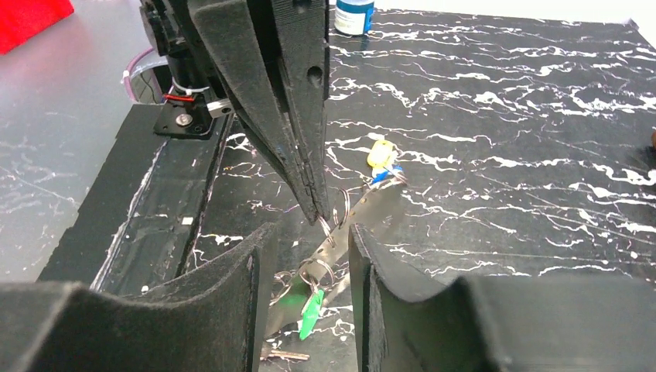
camera range to the point at (555,74):
0.530 m.
nearer to lens (the point at (442,249) / the point at (553,132)):
The point at (442,249).
sensor-to-point at (138,231) distance:
0.331 m.
the point at (102,195) observed depth:
0.351 m.
